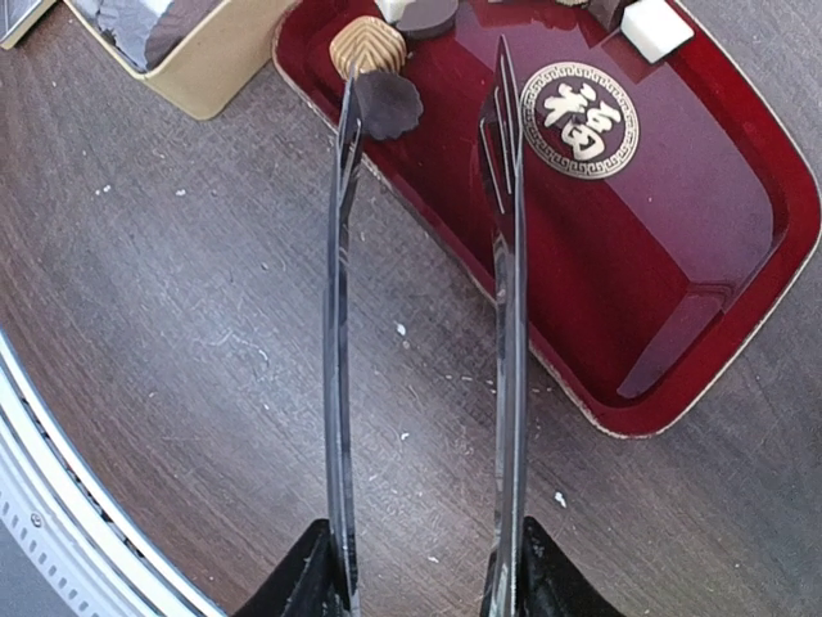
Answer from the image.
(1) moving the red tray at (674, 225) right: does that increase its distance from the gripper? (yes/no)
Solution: yes
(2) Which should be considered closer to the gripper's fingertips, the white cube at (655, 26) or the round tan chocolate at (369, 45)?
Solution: round tan chocolate
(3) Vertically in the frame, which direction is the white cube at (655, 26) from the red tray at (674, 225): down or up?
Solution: up
